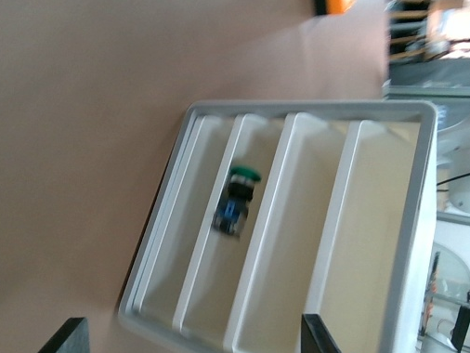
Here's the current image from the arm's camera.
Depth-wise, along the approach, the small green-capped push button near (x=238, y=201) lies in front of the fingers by 0.243 meters.
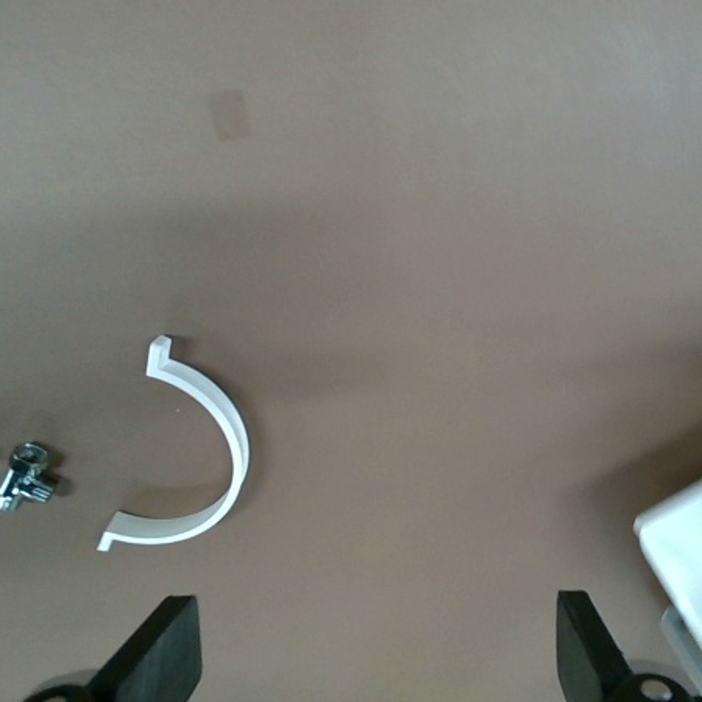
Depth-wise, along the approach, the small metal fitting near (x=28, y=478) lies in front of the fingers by 0.309 meters.
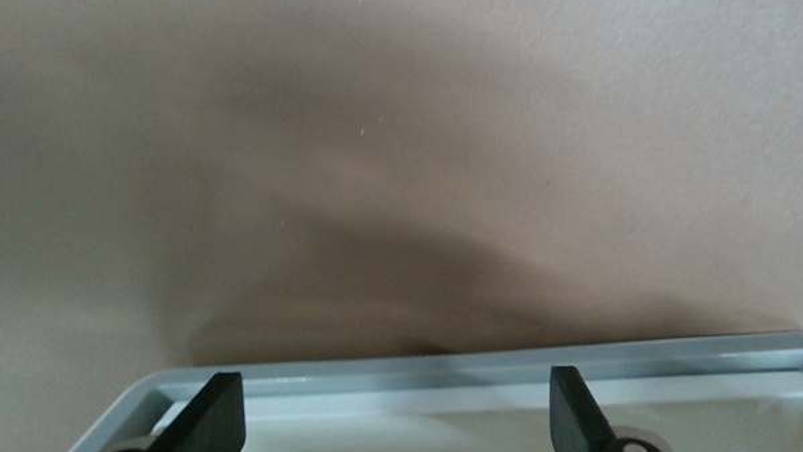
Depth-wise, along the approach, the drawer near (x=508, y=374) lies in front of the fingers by 0.030 meters.
